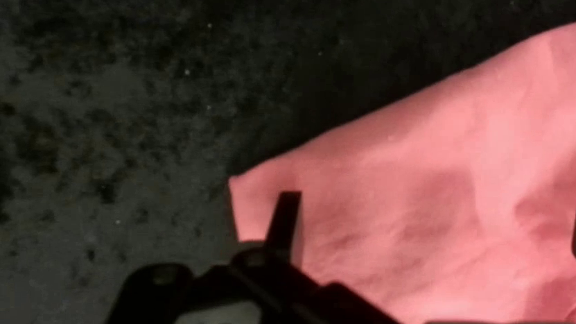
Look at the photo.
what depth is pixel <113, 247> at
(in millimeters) 193 mm from the camera.
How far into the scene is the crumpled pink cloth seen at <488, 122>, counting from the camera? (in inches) Roughly 6.5 in.
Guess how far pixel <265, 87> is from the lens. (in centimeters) It's about 17.3 cm away.
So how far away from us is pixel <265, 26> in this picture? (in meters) Its depth is about 0.165 m.
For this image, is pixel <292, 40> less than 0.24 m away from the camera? yes
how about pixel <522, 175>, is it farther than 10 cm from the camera yes
